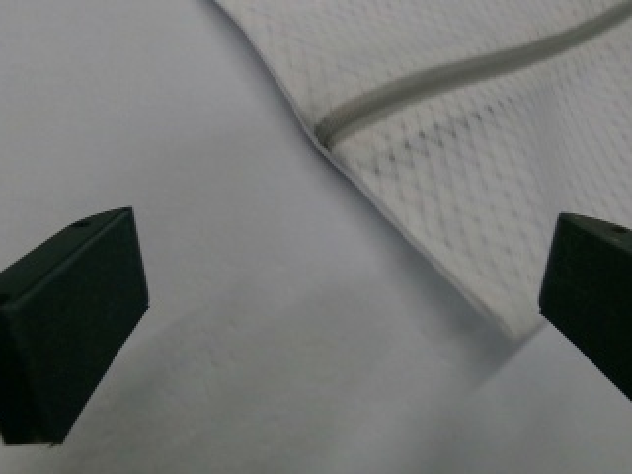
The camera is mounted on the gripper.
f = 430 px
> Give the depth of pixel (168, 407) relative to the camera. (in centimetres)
11.2cm
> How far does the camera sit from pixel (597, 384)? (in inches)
5.0in
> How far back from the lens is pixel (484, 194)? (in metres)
0.154m
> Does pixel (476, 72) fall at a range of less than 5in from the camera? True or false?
False
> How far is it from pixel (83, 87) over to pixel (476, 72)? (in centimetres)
15.6cm
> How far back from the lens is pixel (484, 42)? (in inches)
7.5in
